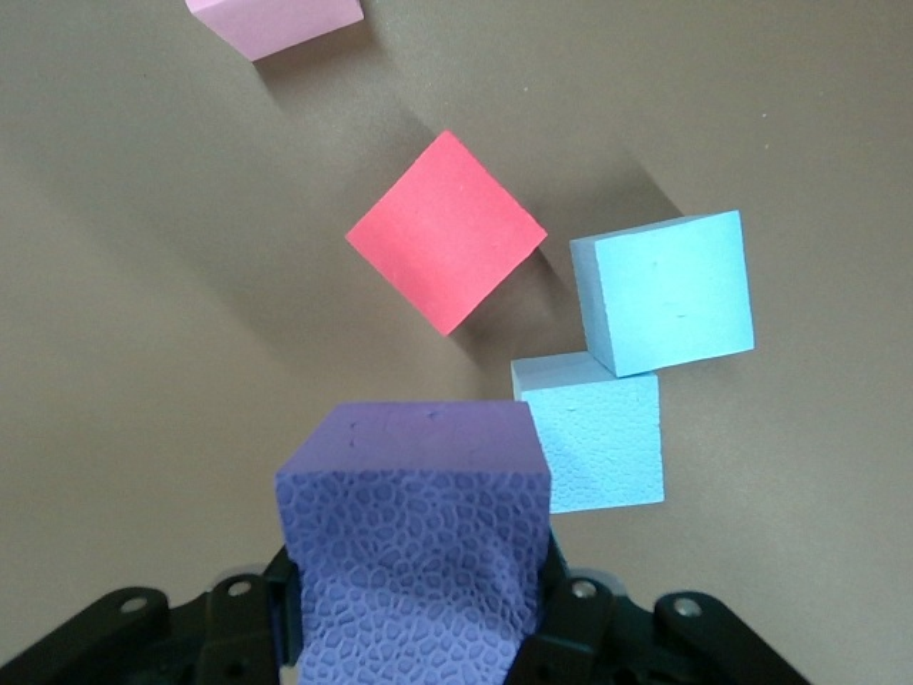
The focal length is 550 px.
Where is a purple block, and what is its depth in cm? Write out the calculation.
Position in the image: (414, 503)
Edge pixels: (288, 545), (547, 542)
Size in the image = √((547 − 288)² + (545 − 542)²) = 259 px
Real size ≈ 5.8 cm
Depth = focal length × real size / size in the image = 550 × 5.8 / 259 = 12.3 cm
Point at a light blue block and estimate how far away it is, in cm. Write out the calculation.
Position in the image: (661, 286)
Edge pixels: (652, 225), (680, 363)
Size in the image = √((680 − 652)² + (363 − 225)²) = 141 px
Real size ≈ 6.0 cm
Depth = focal length × real size / size in the image = 550 × 6.0 / 141 = 23.4 cm
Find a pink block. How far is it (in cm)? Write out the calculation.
Position in the image: (445, 236)
Edge pixels: (394, 285), (497, 182)
Size in the image = √((497 − 394)² + (285 − 182)²) = 146 px
Real size ≈ 6.0 cm
Depth = focal length × real size / size in the image = 550 × 6.0 / 146 = 22.6 cm
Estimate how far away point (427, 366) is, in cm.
30.2
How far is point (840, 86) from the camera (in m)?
0.271
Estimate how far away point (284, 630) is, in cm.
12.1
